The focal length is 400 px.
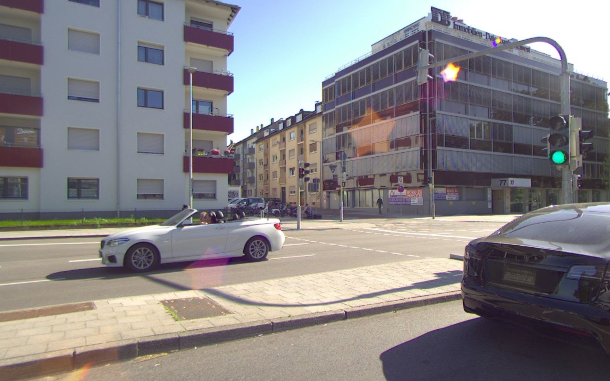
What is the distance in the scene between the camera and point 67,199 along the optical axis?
74.5ft

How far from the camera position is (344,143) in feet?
178

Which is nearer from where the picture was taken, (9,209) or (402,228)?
(402,228)

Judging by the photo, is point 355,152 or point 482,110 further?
point 355,152

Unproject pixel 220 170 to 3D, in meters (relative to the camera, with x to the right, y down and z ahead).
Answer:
(-5.80, -1.32, 27.28)

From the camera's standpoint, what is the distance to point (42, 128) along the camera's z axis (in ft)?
72.8

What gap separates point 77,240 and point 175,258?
342 inches

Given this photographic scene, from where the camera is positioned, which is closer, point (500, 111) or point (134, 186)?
point (134, 186)

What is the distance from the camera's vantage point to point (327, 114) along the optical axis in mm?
53082

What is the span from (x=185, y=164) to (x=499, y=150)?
3248cm

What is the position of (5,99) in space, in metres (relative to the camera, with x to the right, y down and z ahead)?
(-15.88, -4.65, 21.33)

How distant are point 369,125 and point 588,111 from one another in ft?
104

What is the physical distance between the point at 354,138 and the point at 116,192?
93.8 feet

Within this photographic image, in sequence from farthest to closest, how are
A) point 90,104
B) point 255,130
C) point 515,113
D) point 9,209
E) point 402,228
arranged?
point 255,130 > point 515,113 > point 90,104 > point 9,209 > point 402,228

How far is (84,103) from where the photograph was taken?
23226mm

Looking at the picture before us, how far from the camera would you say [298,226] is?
34.8 ft

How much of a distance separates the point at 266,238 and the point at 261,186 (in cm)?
5654

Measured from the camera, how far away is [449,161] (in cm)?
3813

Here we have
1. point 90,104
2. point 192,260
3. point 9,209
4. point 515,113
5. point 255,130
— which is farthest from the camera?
point 255,130

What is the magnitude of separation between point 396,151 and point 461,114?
284 inches

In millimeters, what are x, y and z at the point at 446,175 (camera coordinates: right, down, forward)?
(13607, -1331, 38079)

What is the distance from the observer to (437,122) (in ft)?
123

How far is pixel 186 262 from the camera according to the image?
9406 millimetres
